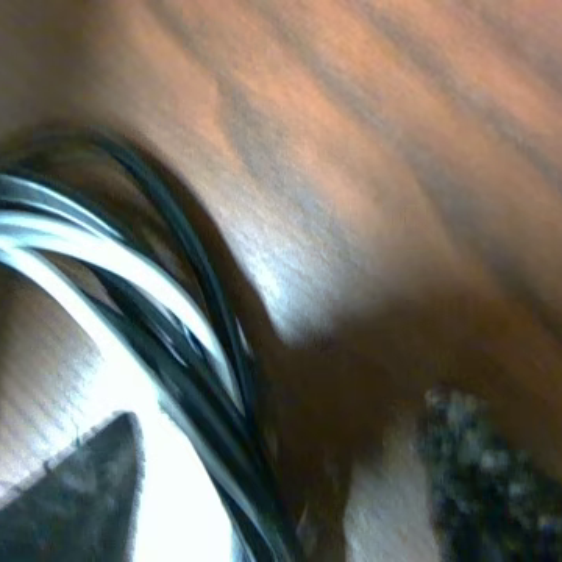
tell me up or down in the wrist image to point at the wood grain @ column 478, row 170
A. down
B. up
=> B
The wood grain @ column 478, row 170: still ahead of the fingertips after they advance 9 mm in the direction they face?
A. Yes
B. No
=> A
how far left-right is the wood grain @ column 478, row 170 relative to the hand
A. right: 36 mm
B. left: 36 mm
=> A
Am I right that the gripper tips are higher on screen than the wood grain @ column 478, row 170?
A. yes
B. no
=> B
